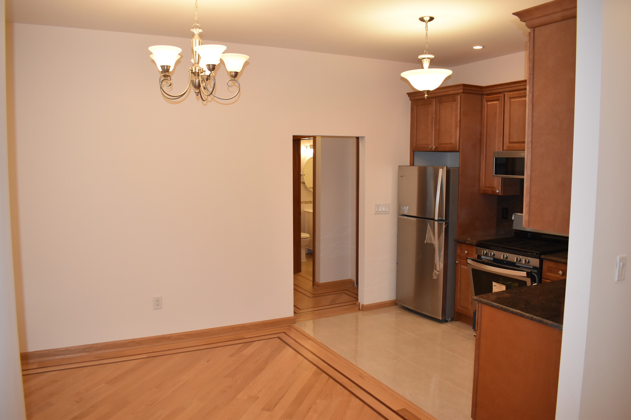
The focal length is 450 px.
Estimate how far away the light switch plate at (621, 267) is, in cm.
207.8
